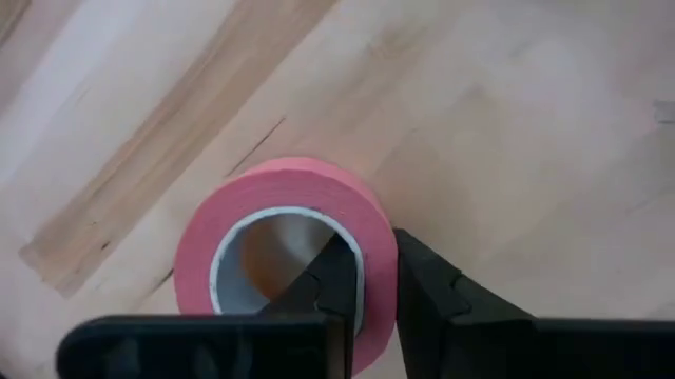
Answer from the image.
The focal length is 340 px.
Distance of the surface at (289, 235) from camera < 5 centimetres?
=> No.
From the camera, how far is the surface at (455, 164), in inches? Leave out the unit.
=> 3.8
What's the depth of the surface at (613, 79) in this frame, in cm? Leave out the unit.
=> 8.7
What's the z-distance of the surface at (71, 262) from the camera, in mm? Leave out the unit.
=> 122
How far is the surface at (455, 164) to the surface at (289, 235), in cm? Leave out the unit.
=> 5.4
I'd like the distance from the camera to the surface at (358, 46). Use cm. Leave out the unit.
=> 9.3
